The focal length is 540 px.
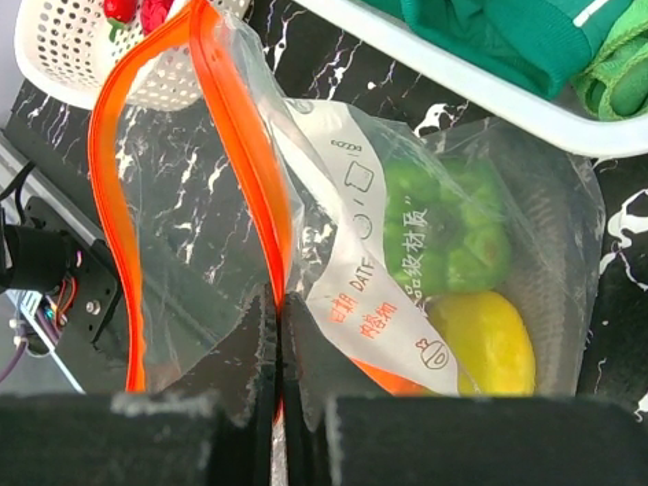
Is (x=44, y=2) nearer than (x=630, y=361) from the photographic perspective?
No

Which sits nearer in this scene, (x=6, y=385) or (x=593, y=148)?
(x=593, y=148)

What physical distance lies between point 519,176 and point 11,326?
0.538 meters

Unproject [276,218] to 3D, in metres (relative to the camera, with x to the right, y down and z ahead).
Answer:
(-0.012, -0.006, 0.139)

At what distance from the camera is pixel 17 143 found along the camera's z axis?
64.4 cm

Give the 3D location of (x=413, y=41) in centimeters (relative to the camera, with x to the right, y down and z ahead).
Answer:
(4.2, -9.5, 25.4)

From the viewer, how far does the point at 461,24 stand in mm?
305

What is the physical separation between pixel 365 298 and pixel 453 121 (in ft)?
0.741

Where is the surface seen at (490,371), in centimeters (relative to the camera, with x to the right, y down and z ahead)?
(8.0, 6.2, 26.7)

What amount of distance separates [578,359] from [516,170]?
10.9 centimetres

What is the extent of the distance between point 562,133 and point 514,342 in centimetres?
10.6

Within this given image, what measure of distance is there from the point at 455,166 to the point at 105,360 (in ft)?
1.167

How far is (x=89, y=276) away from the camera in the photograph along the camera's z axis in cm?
50.8

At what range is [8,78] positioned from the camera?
68.9 centimetres

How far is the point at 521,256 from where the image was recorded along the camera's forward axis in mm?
299

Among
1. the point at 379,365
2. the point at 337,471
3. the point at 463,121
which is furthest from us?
the point at 463,121

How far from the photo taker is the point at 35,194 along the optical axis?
1.917ft

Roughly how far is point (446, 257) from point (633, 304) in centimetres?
10.0

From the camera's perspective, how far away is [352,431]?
1.32 inches

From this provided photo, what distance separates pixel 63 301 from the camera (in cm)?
52.3

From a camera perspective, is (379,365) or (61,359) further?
(61,359)

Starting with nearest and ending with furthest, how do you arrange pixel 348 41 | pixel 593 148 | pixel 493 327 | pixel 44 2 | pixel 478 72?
pixel 593 148
pixel 478 72
pixel 493 327
pixel 348 41
pixel 44 2

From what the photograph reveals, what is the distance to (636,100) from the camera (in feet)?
0.837
